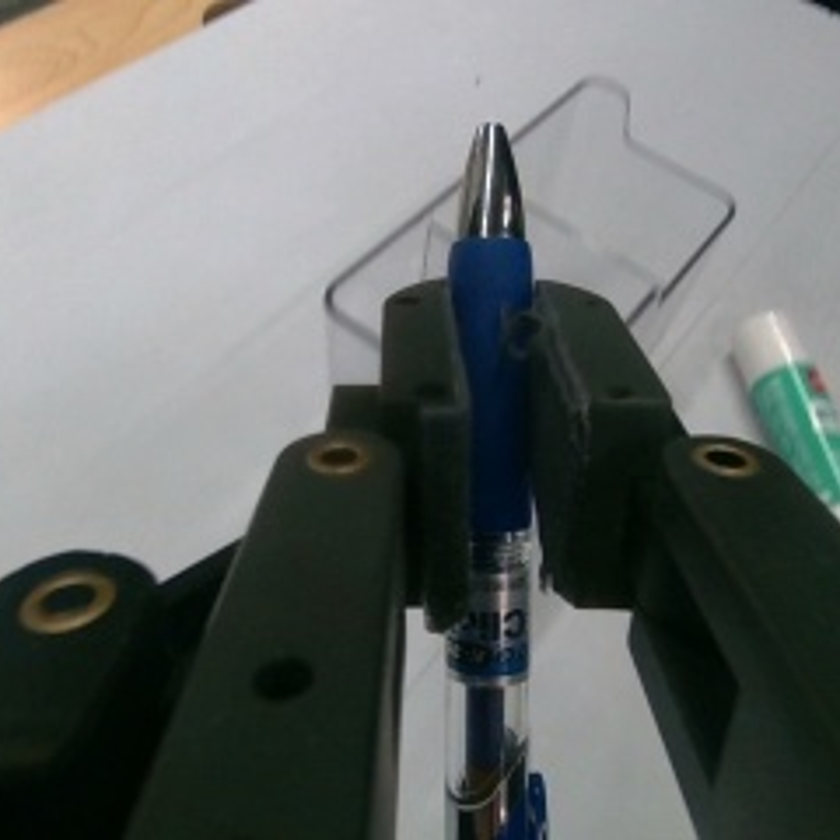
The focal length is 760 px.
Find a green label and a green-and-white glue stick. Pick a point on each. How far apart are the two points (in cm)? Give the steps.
Green label: pixel (789, 393), depth ≈ 27.8 cm
Green-and-white glue stick: pixel (810, 442), depth ≈ 26.7 cm
Offset across the image ≈ 1.8 cm
Depth offset = 27.8 − 26.7 = 1.1 cm
Distance = √(offset across the image² + depth offset²) = √(1.8² + 1.1²) = 2.1 cm
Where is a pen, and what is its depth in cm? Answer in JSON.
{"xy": [491, 281], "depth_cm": 10.6}
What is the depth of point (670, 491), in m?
0.08
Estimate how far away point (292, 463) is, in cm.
7.9
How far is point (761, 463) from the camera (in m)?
0.08
